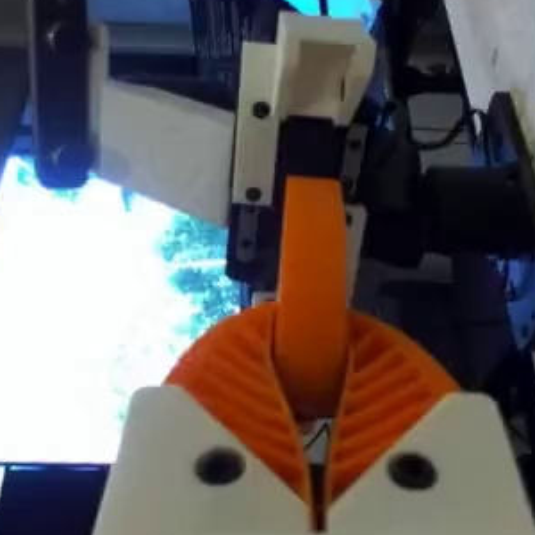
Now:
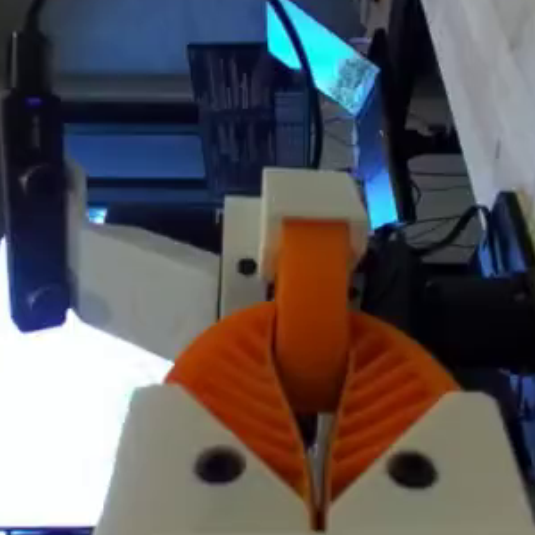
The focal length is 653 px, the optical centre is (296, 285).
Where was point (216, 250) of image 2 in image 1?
[232, 107]
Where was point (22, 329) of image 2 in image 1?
[47, 186]
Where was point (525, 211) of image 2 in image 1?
[518, 108]
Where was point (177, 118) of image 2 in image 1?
[173, 68]
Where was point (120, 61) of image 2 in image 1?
[119, 5]
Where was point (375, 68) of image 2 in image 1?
out of view
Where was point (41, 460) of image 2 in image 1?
[39, 401]
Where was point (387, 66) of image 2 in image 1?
out of view
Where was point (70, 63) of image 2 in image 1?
hidden
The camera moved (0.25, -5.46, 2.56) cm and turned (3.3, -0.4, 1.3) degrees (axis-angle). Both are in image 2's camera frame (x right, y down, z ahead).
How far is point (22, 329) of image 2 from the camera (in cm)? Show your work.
In image 1: (47, 186)
Lens distortion: small
Without the rotation = (47, 186) rotated by (-3.3, 0.4, -1.3) degrees = (52, 230)
Shift in y = 230 - 329 = -99 px
Pixels from centre = 230 - 285 = -55 px
Depth = (focal length * move down - pixels from centre * move ahead) / shift = (653 * (-5.46) - (-55) * 2.56) / (-99) = (-3565.38 - (-140.8)) / (-99) = -3424.58 / (-99) = 34.6 cm
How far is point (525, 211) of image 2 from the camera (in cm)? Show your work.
In image 1: (518, 108)
Lens distortion: small
Without the rotation = (518, 108) rotated by (-3.3, 0.4, -1.3) degrees = (516, 142)
Shift in y = 142 - 211 = -69 px
Pixels from centre = 142 - 285 = -143 px
Depth = (focal length * move down - pixels from centre * move ahead) / shift = (653 * (-5.46) - (-143) * 2.56) / (-69) = (-3565.38 - (-366.08)) / (-69) = -3199.3 / (-69) = 46.4 cm
